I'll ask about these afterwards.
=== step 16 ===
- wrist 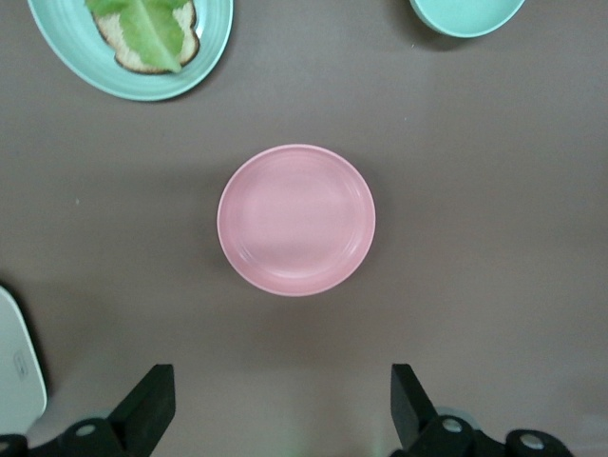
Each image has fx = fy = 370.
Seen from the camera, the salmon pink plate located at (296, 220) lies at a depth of 48 cm.
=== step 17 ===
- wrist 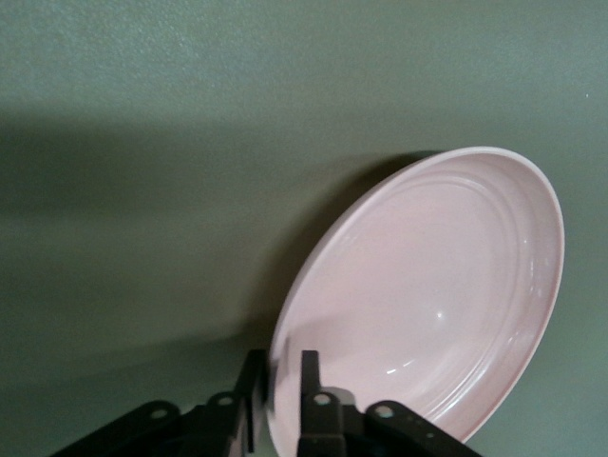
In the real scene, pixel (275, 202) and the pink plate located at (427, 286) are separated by 9 cm, point to point.
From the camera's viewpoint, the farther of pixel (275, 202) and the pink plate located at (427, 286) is the pink plate located at (427, 286).
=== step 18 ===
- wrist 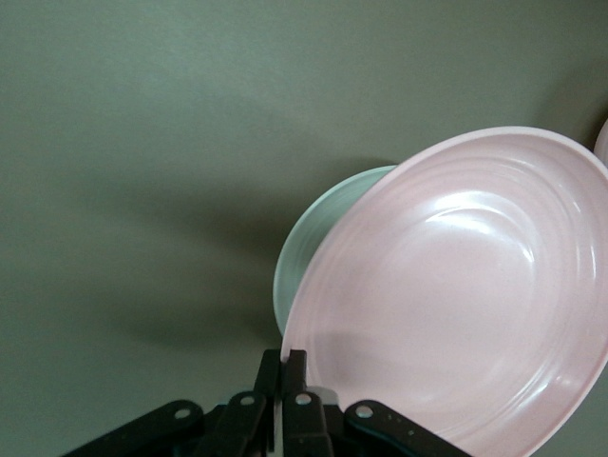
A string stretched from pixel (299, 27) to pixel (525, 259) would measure 21 cm.
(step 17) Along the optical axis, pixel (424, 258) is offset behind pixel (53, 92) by 8 cm.
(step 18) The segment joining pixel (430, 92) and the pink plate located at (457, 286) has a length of 18 cm.
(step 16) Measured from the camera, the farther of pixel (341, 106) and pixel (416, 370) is pixel (416, 370).
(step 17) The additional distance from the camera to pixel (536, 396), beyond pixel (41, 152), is 21 cm.
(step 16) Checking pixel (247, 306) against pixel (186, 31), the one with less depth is pixel (186, 31).
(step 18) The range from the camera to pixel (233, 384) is 32 cm.
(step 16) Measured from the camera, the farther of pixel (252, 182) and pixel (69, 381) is pixel (69, 381).
